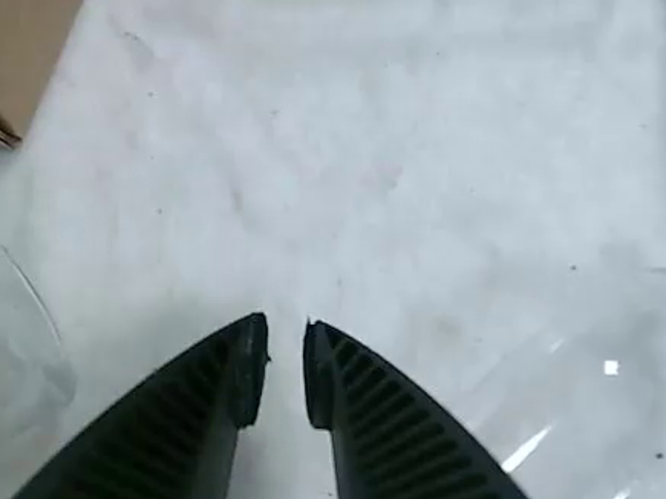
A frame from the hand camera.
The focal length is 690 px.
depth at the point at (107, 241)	18 cm
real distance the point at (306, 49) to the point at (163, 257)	8 cm
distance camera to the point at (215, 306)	18 cm
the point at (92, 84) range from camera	20 cm
